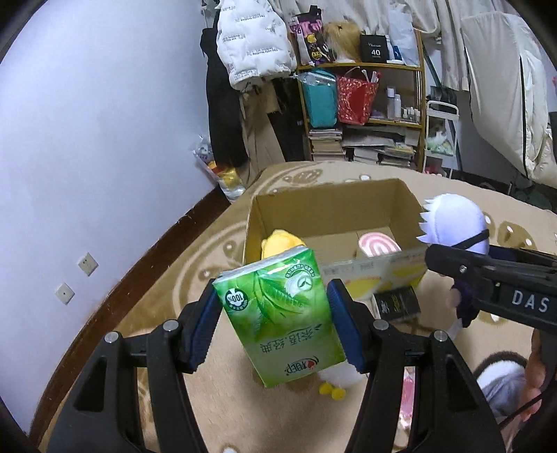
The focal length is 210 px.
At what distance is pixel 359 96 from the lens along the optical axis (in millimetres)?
844

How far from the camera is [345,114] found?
94.8 centimetres

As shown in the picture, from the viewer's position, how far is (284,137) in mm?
1197

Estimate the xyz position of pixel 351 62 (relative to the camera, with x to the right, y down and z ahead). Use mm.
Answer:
(386, -841, 810)

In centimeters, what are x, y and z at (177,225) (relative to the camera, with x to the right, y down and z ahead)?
(-57.9, -0.7, 117.9)

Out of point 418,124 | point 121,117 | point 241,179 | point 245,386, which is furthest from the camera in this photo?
point 241,179

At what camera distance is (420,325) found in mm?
228

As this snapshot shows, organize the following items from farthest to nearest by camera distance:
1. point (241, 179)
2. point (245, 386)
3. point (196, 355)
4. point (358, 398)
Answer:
point (241, 179) → point (245, 386) → point (358, 398) → point (196, 355)

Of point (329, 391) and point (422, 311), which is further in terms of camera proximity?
point (422, 311)

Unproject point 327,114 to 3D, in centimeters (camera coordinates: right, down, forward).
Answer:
(27.1, -59.3, 100.0)

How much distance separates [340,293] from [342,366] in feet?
0.536

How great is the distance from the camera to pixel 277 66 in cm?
71.6

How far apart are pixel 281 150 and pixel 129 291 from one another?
117.1cm

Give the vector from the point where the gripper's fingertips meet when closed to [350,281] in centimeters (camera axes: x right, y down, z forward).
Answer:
(9.0, 3.0, 11.1)

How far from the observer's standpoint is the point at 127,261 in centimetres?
93.5

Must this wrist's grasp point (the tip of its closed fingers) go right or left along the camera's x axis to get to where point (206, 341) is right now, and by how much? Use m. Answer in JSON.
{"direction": "left", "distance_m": 0.029}

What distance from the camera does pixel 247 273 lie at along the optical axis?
3.93 inches

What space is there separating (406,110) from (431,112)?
0.579 feet

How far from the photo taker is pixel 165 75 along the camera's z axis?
2.769ft

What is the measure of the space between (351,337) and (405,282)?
23.6cm

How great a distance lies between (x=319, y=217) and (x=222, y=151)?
91.2cm

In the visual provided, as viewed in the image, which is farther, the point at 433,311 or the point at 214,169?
the point at 214,169

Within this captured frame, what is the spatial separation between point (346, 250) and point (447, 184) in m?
0.407

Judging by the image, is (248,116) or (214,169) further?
(214,169)

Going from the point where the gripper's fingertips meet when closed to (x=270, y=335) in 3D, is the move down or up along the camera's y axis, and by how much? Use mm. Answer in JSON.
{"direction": "down", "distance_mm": 19}

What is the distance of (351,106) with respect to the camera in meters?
0.902

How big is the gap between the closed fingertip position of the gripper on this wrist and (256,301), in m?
0.034
